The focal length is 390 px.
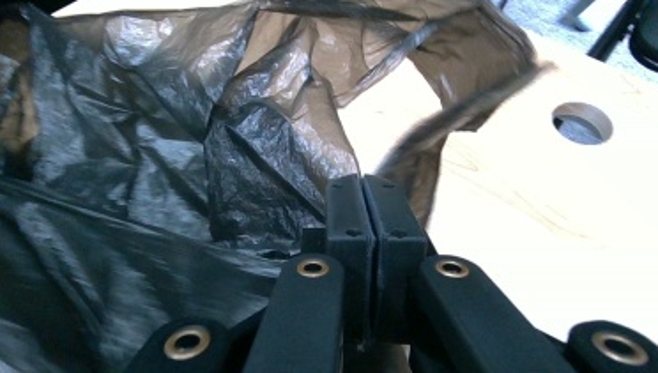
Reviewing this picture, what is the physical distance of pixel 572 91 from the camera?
363mm

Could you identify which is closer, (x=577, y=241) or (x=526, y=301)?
(x=526, y=301)

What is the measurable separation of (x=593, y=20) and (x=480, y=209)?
1.371 meters

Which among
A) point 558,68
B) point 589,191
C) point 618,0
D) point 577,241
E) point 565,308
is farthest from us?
point 618,0

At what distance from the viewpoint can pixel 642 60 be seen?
0.666 m

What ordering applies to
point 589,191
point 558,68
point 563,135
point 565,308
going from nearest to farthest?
point 565,308 < point 589,191 < point 563,135 < point 558,68

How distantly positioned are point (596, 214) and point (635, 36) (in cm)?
57.0

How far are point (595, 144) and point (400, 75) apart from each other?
0.181 meters

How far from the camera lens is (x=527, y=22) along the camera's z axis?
4.408 ft

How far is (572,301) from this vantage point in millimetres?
263

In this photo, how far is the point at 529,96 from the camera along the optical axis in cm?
36.1

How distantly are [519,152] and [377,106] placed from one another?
0.129m

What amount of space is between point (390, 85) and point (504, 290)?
212 millimetres

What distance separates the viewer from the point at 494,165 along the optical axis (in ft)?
1.061

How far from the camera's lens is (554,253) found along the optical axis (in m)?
0.281

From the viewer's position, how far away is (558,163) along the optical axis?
321mm

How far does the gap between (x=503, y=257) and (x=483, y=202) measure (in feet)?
0.151

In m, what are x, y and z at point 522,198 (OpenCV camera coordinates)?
(0.153, 0.010, 0.306)

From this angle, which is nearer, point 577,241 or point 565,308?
point 565,308

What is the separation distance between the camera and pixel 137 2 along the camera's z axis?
46.8 centimetres

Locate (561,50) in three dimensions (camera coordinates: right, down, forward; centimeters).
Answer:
(23.4, -13.7, 39.1)

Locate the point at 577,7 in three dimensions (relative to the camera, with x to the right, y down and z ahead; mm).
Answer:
(877, -631, 1371)

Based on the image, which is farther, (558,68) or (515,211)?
(558,68)
